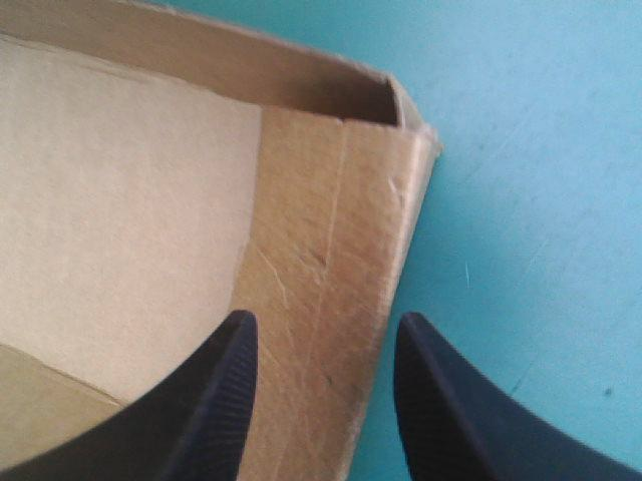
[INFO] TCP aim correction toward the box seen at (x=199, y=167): left: 2.4 inches, up: 0.4 inches
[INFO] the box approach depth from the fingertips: 5.2 inches
